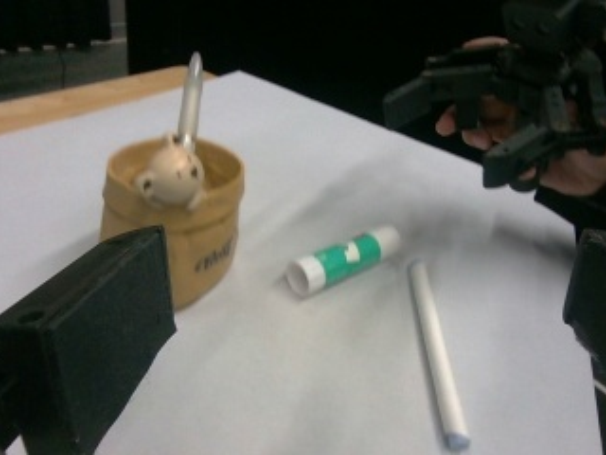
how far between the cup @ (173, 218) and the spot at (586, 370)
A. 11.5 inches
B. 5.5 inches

A

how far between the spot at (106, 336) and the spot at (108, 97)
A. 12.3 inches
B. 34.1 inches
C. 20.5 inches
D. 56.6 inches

C

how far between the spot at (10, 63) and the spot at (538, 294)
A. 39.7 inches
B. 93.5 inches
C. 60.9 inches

B

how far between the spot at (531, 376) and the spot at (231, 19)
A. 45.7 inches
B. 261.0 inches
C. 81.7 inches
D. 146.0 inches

A

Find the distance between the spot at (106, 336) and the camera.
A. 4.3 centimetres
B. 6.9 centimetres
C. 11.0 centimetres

B

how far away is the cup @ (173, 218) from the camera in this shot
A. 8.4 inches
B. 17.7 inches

A

